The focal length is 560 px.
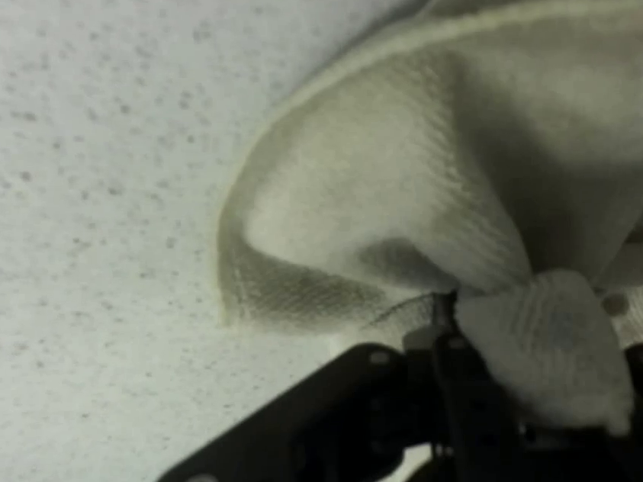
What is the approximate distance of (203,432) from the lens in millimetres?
236

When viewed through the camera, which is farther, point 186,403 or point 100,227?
point 186,403

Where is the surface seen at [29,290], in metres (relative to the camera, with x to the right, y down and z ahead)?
(-0.083, 0.014, 0.166)

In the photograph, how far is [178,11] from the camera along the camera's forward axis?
11.0cm

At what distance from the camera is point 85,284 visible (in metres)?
0.17

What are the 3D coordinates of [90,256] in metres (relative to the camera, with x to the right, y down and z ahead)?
(-0.062, 0.004, 0.157)

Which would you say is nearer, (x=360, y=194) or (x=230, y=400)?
(x=360, y=194)

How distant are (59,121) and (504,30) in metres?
0.10

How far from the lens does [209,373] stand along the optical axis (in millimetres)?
203

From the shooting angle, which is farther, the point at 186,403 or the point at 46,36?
the point at 186,403

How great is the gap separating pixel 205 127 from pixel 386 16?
0.152 feet

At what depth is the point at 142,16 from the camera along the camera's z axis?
0.11m

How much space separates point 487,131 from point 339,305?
0.222ft

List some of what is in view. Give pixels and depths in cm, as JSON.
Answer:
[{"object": "countertop", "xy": [30, 200], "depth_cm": 14.2}, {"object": "towel", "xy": [366, 176], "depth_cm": 12.8}]

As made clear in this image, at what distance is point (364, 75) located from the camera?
0.12m

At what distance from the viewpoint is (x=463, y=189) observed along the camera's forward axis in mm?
120

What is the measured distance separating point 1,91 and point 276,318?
0.09m

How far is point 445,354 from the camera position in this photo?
121 mm
